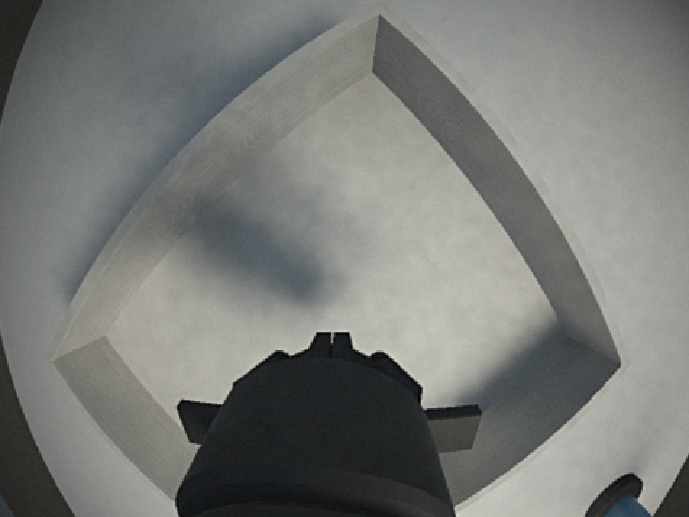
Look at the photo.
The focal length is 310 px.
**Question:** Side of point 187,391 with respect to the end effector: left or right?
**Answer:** left

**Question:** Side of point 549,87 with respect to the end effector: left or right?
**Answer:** right

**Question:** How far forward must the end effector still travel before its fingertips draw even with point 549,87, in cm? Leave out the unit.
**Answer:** 6.7

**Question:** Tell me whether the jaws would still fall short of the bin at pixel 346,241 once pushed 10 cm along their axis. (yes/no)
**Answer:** No

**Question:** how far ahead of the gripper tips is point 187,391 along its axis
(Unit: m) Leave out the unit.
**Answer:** 0.031

